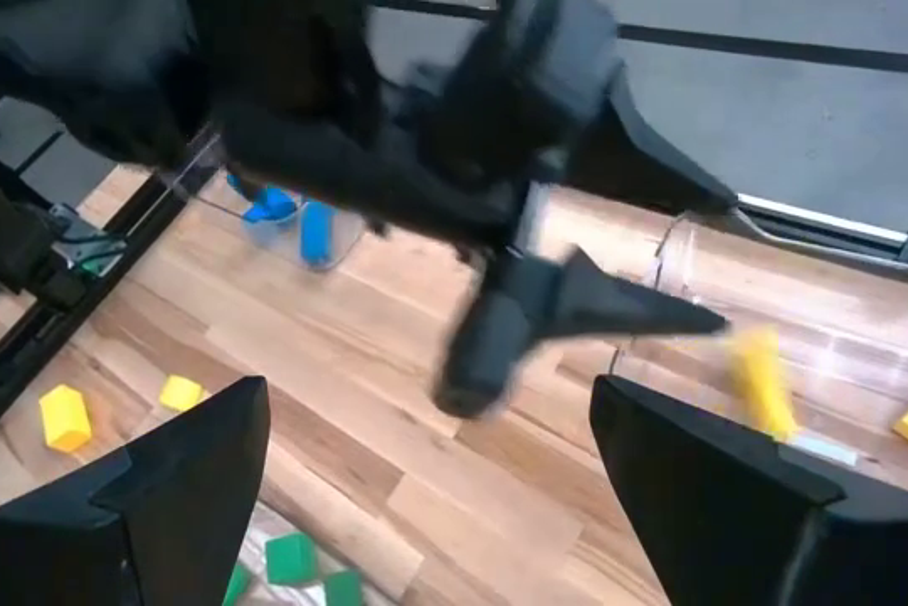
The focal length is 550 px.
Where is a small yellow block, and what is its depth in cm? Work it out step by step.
Location: (66, 426)
Edge pixels: (58, 386), (71, 451)
Span in pixels = √((71 - 58)² + (451 - 386)²) = 66 px
Real span ≈ 7.1 cm
Depth = focal length × real span / span in pixels = 550 × 7.1 / 66 = 59.2 cm
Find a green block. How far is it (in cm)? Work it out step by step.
Location: (291, 549)
Edge pixels: (268, 561), (317, 557)
Span in pixels = √((317 - 268)² + (561 - 557)²) = 49 px
Real span ≈ 3.8 cm
Depth = focal length × real span / span in pixels = 550 × 3.8 / 49 = 42.7 cm
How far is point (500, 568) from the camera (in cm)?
39.8
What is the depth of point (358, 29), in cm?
16.8
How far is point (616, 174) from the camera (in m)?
0.240
